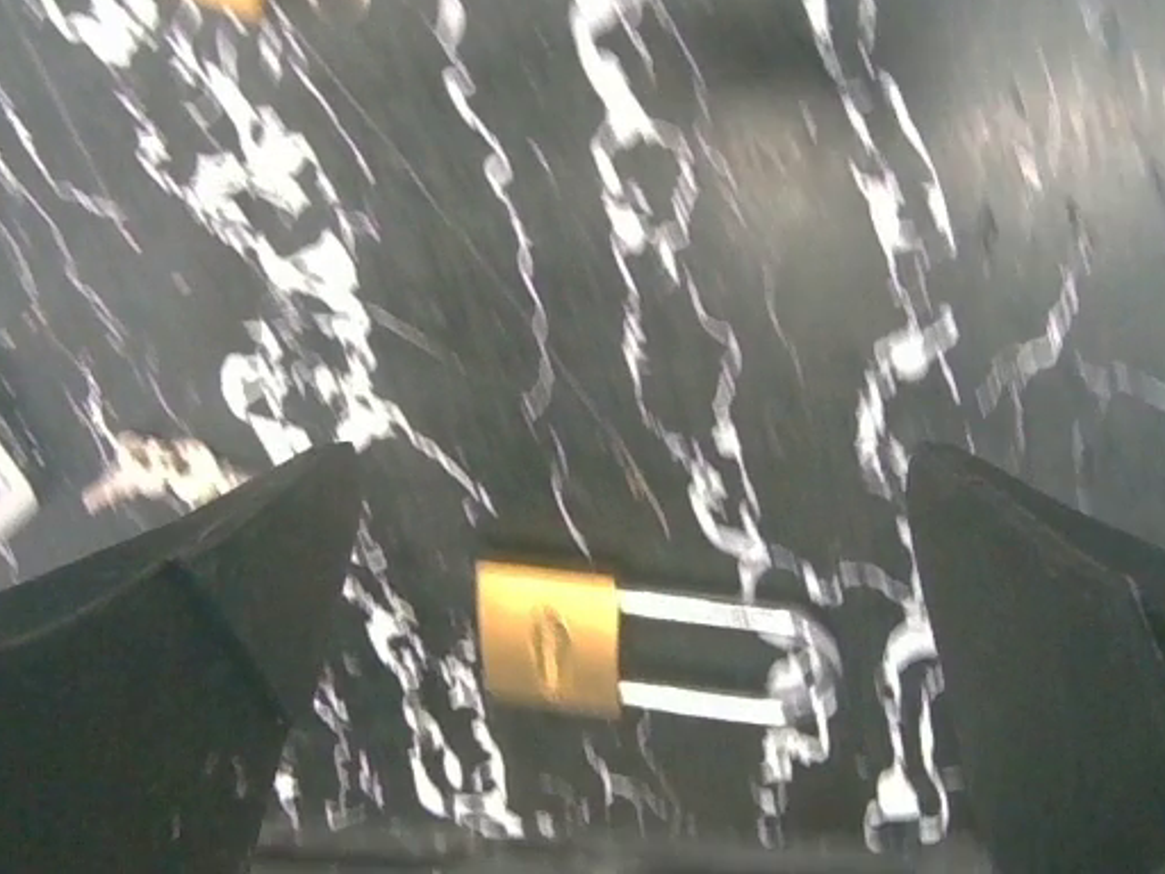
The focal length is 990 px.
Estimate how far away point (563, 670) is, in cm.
31.6
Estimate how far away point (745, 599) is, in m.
0.311
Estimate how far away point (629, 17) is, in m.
0.233
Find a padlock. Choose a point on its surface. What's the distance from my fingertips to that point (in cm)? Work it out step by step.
Where the fingertips would meet: pixel (593, 455), depth ≈ 14.9 cm
Padlock: pixel (554, 613), depth ≈ 30.6 cm
Ahead = object depth − fingertip depth = 30.6 − 14.9 = 15.7 cm
Right of the fingertips ≈ -2.1 cm
Down from the fingertips ≈ 6.8 cm
Distance = √(ahead² + right² + down²) = √(15.7² + (-2.1)² + 6.8²) = 17.2 cm
